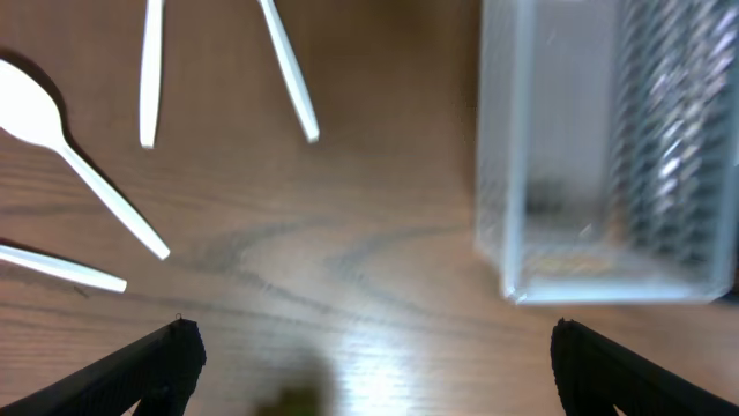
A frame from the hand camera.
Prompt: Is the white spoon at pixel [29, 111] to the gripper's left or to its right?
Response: left

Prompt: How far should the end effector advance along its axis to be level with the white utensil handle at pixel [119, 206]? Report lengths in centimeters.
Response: about 17.0 cm

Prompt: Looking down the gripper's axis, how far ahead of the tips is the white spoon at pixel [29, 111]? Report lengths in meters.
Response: about 0.183 m

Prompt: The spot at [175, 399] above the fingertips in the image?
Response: no

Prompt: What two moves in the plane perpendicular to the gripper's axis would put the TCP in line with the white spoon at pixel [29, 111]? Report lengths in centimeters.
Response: left by 23.2 cm, up by 2.1 cm

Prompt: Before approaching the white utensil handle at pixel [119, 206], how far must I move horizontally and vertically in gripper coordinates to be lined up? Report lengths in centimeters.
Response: left by 18.2 cm, down by 4.4 cm

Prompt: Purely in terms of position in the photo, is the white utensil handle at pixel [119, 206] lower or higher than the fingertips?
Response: higher

